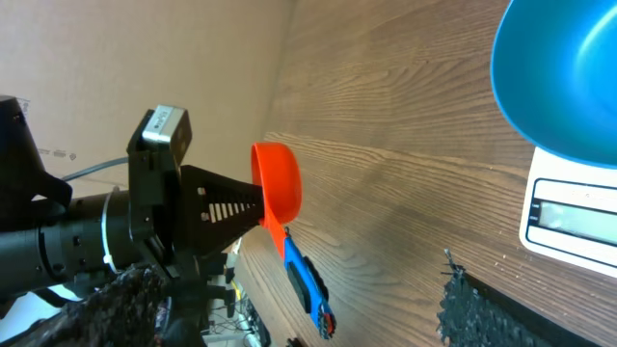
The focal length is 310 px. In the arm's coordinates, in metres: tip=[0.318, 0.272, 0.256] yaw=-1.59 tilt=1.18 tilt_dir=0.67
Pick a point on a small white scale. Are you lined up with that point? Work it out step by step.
Small white scale: pixel (569, 220)
Spot straight below the gripper: (611, 291)
Error right in the picture ≈ -0.005 m
Error up in the picture ≈ 0.051 m
Picture right, in the arm's axes = (cos(yaw), sin(yaw)) = (cos(-1.59), sin(-1.59)) = (-0.019, -1.000)
Picture up, in the arm's axes = (-sin(yaw), cos(yaw)) = (1.000, -0.019)
Move = error right × picture right + error up × picture up = -0.005 × (-0.019, -1.000) + 0.051 × (1.000, -0.019) = (0.051, 0.004) m
Target = tip + move = (0.318, 0.272) + (0.051, 0.004) = (0.369, 0.276) m
Length of the move = √(0.051² + 0.004²) = 0.051 m
Lined up (within 0.02 m)? 0.051 ≥ 0.02, so no
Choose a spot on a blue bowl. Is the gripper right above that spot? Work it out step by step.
Blue bowl: pixel (553, 62)
Spot straight below the gripper: (611, 291)
Error right in the picture ≈ 0.026 m (measured parallel to the ground, though from here the point appears left of the landing spot)
Error up in the picture ≈ 0.164 m
Picture right, in the arm's axes = (cos(yaw), sin(yaw)) = (cos(-1.59), sin(-1.59)) = (-0.019, -1.000)
Picture up, in the arm's axes = (-sin(yaw), cos(yaw)) = (1.000, -0.019)
Move = error right × picture right + error up × picture up = 0.026 × (-0.019, -1.000) + 0.164 × (1.000, -0.019) = (0.164, -0.029) m
Target = tip + move = (0.318, 0.272) + (0.164, -0.029) = (0.482, 0.243) m
Length of the move = √(0.164² + (-0.029)²) = 0.167 m
Lined up (within 0.02 m)? 0.167 ≥ 0.02, so no
